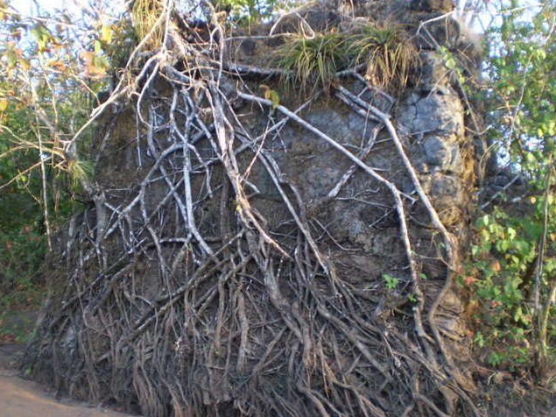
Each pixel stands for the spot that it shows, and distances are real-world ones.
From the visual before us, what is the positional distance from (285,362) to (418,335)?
115 centimetres

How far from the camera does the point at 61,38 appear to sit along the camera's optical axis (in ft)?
20.1

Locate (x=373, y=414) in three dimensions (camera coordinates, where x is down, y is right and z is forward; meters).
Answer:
(1.66, 0.77, 5.07)

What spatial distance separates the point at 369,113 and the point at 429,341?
2066mm

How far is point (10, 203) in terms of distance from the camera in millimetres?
9136

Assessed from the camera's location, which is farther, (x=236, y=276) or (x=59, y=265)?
(x=59, y=265)

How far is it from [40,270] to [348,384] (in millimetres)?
5028

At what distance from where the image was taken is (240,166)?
6.21 meters

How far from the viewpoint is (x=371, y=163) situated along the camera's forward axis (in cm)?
576

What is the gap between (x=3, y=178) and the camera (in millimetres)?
8850

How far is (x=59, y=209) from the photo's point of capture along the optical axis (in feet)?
29.7

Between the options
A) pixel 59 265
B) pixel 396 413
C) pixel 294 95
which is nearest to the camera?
pixel 396 413

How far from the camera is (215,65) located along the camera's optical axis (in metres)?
6.41

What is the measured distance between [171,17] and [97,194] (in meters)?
2.03

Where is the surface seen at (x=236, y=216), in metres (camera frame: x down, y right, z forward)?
(0.08, -0.39, 6.01)

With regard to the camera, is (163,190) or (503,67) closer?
(503,67)

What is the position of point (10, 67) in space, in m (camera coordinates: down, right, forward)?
(-1.16, -2.21, 5.22)

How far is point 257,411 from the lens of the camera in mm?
5402

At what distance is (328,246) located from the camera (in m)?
5.81

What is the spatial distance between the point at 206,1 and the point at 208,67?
0.86 meters

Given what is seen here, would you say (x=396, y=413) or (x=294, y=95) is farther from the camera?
(x=294, y=95)

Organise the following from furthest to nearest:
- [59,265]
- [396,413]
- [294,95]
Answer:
[59,265] > [294,95] > [396,413]

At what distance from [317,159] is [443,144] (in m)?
1.17
